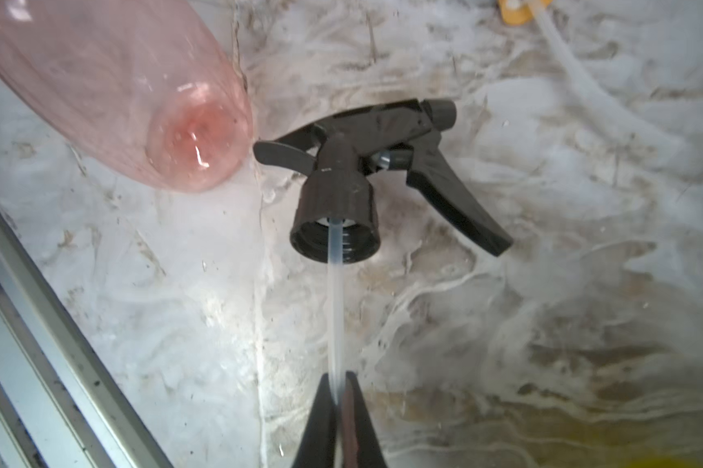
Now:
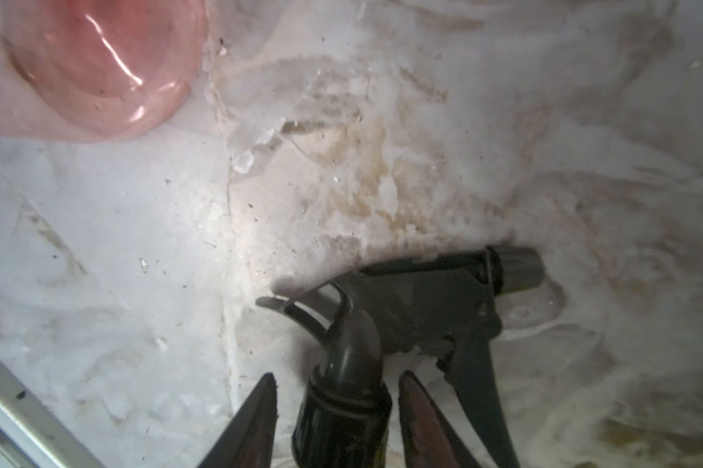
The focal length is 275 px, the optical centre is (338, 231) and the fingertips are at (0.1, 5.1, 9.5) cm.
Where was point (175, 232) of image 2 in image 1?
[226, 242]
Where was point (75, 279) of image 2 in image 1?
[158, 280]
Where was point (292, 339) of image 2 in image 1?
[300, 306]
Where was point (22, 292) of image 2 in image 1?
[120, 293]
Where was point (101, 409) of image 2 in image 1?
[159, 381]
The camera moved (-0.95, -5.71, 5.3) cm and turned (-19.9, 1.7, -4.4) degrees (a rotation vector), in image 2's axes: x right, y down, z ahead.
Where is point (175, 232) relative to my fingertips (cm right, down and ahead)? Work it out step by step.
Match in image 1: (226, 242)
Lens distortion: small
With the camera's turn undone = (226, 242) rotated by (19.9, -1.7, 4.4) degrees = (213, 133)
Shift in y = 133 − 232 = -99 px
Pixels from centre = 133 − 231 = -98 px
Depth = (focal length × move down − pixels from centre × move ahead) / shift = (275 × (-5.71) − (-98) × 5.3) / (-99) = (-1570.25 − (-519.4)) / (-99) = -1050.85 / (-99) = 10.6 cm
Right of the camera = (x − centre x) × depth / focal length = (175 − 338) × 10.6 / 275 = -6.3 cm
Down from the camera = (y − centre y) × depth / focal length = (232 − 231) × 10.6 / 275 = 0.0 cm
Offset = (right, down, depth) − fingertips = (-6.3, 0.0, 10.6) − (0.1, 5.1, 9.5) = (-6.4, -5.1, 1.1) cm
Between the fingers? no
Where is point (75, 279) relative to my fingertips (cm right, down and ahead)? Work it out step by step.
Match in image 1: (158, 280)
Lens distortion: small
With the camera's turn undone = (158, 280) rotated by (19.9, -1.7, 4.4) degrees = (145, 169)
Shift in y = 169 − 279 = -110 px
Pixels from centre = 169 − 231 = -62 px
Depth = (focal length × move down − pixels from centre × move ahead) / shift = (275 × (-5.71) − (-62) × 5.3) / (-110) = (-1570.25 − (-328.6)) / (-110) = -1241.65 / (-110) = 11.3 cm
Right of the camera ≈ -10.8 cm
Down from the camera ≈ 1.8 cm
Offset = (right, down, depth) − fingertips = (-10.8, 1.8, 11.3) − (0.1, 5.1, 9.5) = (-10.9, -3.3, 1.8) cm
Between the fingers? no
